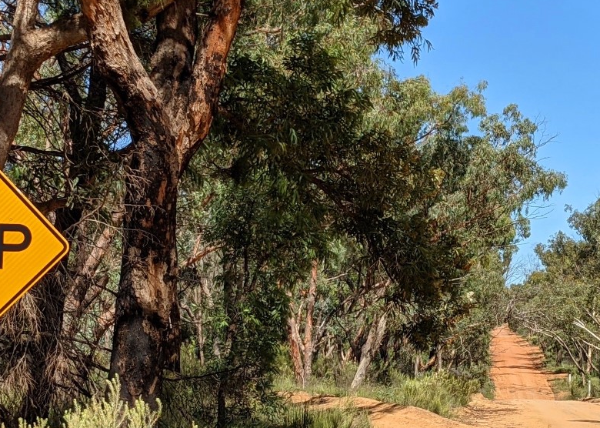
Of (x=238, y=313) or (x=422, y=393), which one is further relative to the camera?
(x=422, y=393)

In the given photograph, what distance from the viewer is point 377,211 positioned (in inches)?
539

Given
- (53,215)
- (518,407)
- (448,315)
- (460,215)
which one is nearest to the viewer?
(53,215)

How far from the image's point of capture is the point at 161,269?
1021cm

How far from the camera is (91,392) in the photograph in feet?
39.3

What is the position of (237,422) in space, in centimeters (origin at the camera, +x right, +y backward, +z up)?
(-91, -1565, -306)

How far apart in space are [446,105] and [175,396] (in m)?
21.5

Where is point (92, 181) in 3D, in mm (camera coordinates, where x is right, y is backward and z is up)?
(-2388, -12866, 362)

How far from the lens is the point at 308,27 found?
19.0 m

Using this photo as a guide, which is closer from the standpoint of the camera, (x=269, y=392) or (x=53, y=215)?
(x=53, y=215)

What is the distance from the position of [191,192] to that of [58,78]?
5.61 metres

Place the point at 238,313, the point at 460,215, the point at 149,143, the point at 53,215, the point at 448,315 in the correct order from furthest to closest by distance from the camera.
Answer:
the point at 460,215
the point at 448,315
the point at 238,313
the point at 53,215
the point at 149,143

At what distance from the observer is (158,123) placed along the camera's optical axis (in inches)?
400

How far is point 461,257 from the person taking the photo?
14363 millimetres

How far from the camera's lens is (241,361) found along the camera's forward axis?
1562cm

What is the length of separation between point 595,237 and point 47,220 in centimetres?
5826

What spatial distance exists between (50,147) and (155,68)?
16.0 feet

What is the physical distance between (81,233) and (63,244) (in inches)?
226

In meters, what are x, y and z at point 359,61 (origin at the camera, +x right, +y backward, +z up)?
(1.49, -26.50, 3.72)

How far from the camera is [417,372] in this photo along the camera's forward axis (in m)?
48.5

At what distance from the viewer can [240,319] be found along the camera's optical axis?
15625 mm

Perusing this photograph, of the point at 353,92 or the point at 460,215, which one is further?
the point at 460,215

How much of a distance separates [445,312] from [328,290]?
496 inches
